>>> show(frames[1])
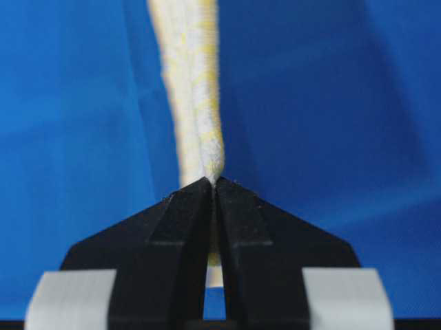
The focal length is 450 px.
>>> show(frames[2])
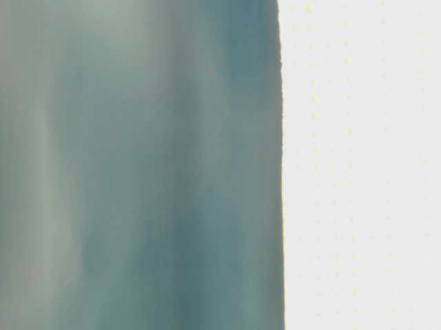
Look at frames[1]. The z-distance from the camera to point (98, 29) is 36 centimetres.
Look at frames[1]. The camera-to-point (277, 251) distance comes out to 8 centimetres.
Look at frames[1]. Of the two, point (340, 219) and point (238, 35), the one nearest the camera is point (340, 219).
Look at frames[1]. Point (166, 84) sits 33 centimetres from the camera.
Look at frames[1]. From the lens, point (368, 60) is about 31 centimetres away.
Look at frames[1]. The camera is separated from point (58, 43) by 37 centimetres.
